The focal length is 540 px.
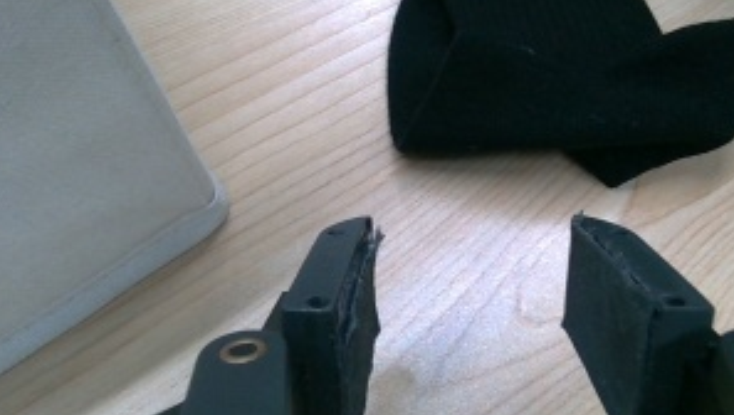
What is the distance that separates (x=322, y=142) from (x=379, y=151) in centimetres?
1.8

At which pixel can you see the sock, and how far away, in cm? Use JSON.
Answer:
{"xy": [562, 55], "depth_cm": 17.8}

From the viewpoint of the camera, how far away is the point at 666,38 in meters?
0.169

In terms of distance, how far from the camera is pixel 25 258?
122 millimetres

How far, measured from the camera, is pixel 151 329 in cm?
14.3

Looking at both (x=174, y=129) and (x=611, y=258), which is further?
(x=174, y=129)

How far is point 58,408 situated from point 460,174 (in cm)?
12.2

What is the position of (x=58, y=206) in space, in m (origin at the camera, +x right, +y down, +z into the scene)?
(-0.065, 0.000, 0.119)

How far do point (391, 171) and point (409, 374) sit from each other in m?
0.062

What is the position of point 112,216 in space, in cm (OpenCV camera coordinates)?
(-5.8, 0.2, 13.0)

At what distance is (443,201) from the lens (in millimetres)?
158

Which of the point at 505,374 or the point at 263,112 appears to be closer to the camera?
the point at 505,374

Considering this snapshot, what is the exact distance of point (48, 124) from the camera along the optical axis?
10.6 centimetres

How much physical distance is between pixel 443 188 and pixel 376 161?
2.3cm

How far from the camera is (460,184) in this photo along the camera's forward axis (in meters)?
0.161

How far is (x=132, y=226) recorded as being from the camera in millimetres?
136

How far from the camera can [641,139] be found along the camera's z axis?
0.158m
